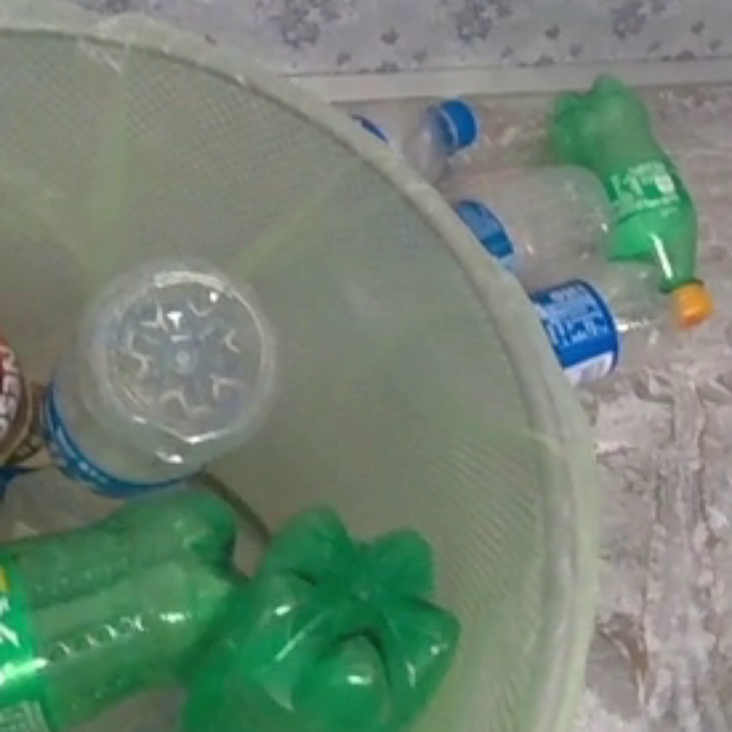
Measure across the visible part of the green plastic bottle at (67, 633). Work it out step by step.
True size ≈ 5.5 cm
Edge pixels: (36, 538), (94, 715)
Apparent size = √((94 − 36)² + (715 − 538)²) = 186 px
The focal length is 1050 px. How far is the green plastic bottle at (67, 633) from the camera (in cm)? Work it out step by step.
Distance = focal length × true size / apparent size = 1050 × 5.5 / 186 = 31.0 cm
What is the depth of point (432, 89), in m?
0.694
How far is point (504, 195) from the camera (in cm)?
58.6
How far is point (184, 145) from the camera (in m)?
0.314
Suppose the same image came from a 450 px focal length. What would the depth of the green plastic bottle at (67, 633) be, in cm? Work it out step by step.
Distance = focal length × true size / apparent size = 450 × 5.5 / 186 = 13.3 cm
